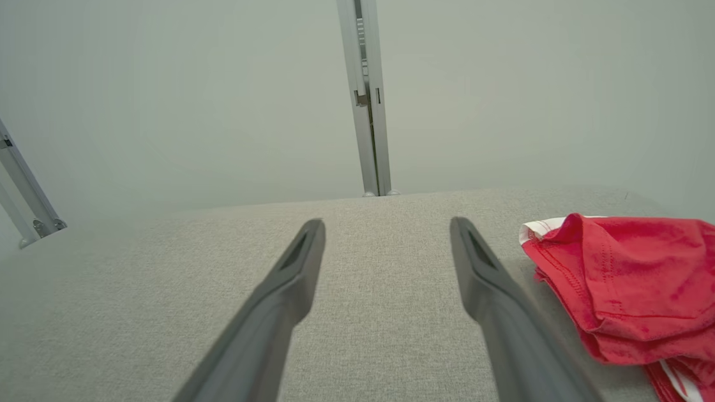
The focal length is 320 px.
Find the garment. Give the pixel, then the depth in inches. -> (658, 286), 7.8 inches
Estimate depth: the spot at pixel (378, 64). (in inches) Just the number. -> 27.3
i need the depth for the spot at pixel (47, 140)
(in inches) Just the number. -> 34.7
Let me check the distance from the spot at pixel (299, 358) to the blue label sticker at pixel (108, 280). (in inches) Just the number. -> No blue label sticker visible.
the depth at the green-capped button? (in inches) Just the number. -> Not in frame.
